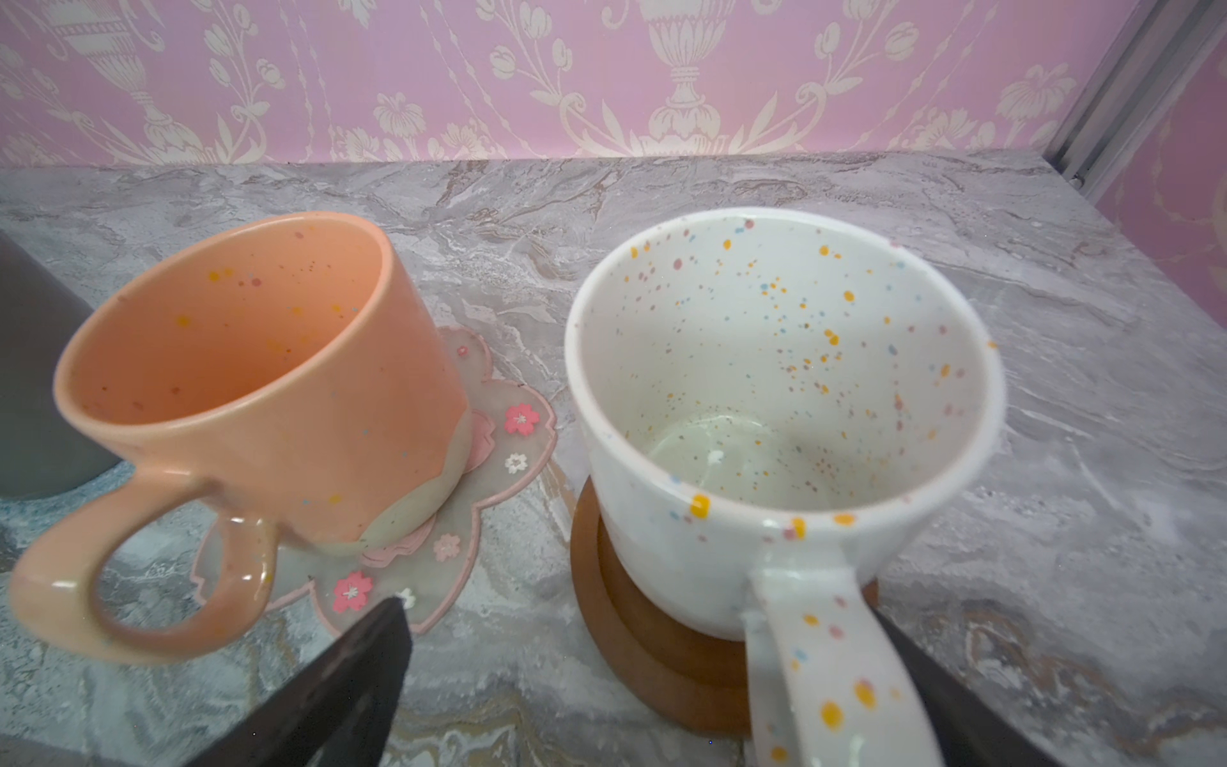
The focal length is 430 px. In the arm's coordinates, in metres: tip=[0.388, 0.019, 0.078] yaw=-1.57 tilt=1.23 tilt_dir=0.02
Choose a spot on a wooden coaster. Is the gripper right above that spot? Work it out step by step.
Wooden coaster: pixel (684, 669)
Going straight down, the gripper lands at: (626, 678)
Gap right in the picture ≈ 0.018 m
Gap up in the picture ≈ 0.002 m
Picture right, in the arm's axes = (cos(yaw), sin(yaw)) = (cos(-1.57), sin(-1.57)) = (0.001, -1.000)
Picture up, in the arm's axes = (-sin(yaw), cos(yaw)) = (1.000, 0.001)
Move = gap right · picture right + gap up · picture up = 0.018 · (0.001, -1.000) + 0.002 · (1.000, 0.001) = (0.002, -0.018) m
Goal = tip + move = (0.388, 0.019) + (0.002, -0.018) = (0.390, 0.001) m
Length of the move = √(0.002² + (-0.018)²) = 0.018 m
Lined up (within 0.02 m)? 0.018 < 0.02, so yes
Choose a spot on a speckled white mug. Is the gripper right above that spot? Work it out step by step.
Speckled white mug: pixel (786, 374)
Going straight down, the gripper lands at: (626, 678)
Gap right in the picture ≈ 0.057 m
Gap up in the picture ≈ 0.069 m
Picture right, in the arm's axes = (cos(yaw), sin(yaw)) = (cos(-1.57), sin(-1.57)) = (0.001, -1.000)
Picture up, in the arm's axes = (-sin(yaw), cos(yaw)) = (1.000, 0.001)
Move = gap right · picture right + gap up · picture up = 0.057 · (0.001, -1.000) + 0.069 · (1.000, 0.001) = (0.069, -0.057) m
Goal = tip + move = (0.388, 0.019) + (0.069, -0.057) = (0.457, -0.038) m
Length of the move = √(0.069² + (-0.057)²) = 0.089 m
Lined up (within 0.02 m)? 0.089 ≥ 0.02, so no
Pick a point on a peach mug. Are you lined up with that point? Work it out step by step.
Peach mug: pixel (249, 312)
Going straight down, the gripper lands at: (626, 678)
Gap right in the picture ≈ -0.138 m
Gap up in the picture ≈ 0.103 m
Picture right, in the arm's axes = (cos(yaw), sin(yaw)) = (cos(-1.57), sin(-1.57)) = (0.001, -1.000)
Picture up, in the arm's axes = (-sin(yaw), cos(yaw)) = (1.000, 0.001)
Move = gap right · picture right + gap up · picture up = -0.138 · (0.001, -1.000) + 0.103 · (1.000, 0.001) = (0.103, 0.138) m
Goal = tip + move = (0.388, 0.019) + (0.103, 0.138) = (0.491, 0.157) m
Length of the move = √(0.103² + 0.138²) = 0.172 m
Lined up (within 0.02 m)? 0.172 ≥ 0.02, so no
